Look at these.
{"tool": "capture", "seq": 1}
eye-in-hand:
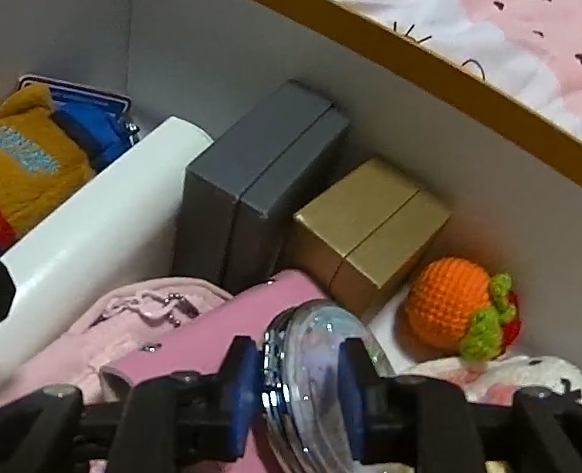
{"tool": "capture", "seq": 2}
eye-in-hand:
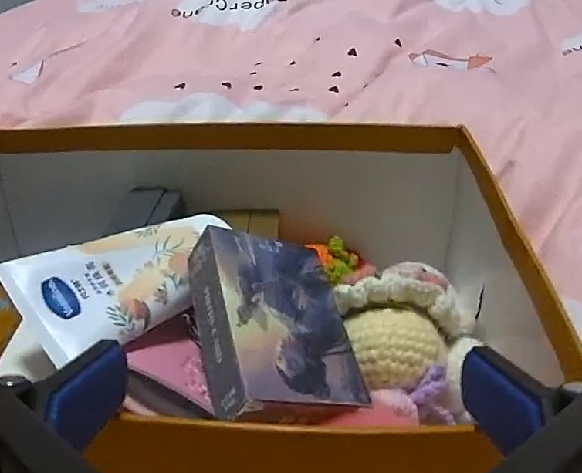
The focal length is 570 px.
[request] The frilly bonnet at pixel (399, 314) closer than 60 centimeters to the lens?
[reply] yes
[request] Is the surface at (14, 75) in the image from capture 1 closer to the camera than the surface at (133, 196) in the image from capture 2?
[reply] yes
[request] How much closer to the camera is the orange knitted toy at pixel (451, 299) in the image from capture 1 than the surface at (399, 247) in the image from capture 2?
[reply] 11.6 centimeters
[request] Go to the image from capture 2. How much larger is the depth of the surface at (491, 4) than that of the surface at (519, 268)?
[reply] approximately 58.9 centimeters
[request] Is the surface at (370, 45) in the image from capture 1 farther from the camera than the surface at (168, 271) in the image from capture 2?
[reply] no
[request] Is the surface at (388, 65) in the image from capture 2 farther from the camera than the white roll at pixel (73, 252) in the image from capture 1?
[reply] yes
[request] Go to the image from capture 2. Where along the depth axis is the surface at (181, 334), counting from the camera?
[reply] approximately 24.8 centimeters
